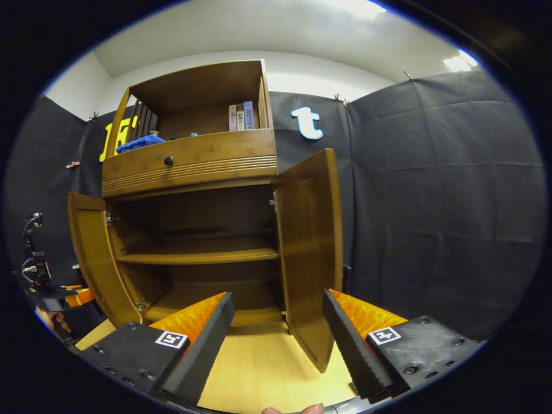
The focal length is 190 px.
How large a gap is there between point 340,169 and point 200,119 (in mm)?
911

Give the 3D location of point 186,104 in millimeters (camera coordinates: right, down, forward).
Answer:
(-442, -582, 707)

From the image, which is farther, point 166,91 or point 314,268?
point 166,91

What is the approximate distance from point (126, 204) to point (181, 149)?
0.357 metres

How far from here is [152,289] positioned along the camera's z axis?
580 millimetres

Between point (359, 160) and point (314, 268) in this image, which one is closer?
point (314, 268)

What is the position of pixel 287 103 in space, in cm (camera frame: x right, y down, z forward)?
(7.8, -80.2, 107.6)

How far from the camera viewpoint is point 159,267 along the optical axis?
2.302ft

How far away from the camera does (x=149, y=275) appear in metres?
0.595

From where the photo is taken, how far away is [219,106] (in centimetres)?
78.9

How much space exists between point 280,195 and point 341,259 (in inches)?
9.79

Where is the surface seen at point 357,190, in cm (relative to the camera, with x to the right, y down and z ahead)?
(55.4, -12.9, 116.1)

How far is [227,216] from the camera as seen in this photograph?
836 millimetres

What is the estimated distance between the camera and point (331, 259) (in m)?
0.212

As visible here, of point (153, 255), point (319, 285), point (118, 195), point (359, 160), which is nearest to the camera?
point (319, 285)

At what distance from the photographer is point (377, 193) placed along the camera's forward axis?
1007mm

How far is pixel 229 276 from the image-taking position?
0.840 m

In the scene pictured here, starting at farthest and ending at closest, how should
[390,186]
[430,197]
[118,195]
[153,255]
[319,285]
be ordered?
1. [390,186]
2. [430,197]
3. [153,255]
4. [118,195]
5. [319,285]

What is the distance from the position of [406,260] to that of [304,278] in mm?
836

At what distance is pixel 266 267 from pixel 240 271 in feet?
0.439

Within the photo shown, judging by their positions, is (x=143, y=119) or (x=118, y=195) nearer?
(x=118, y=195)

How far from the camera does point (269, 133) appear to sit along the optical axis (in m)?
0.460

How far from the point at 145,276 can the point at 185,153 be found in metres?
0.572
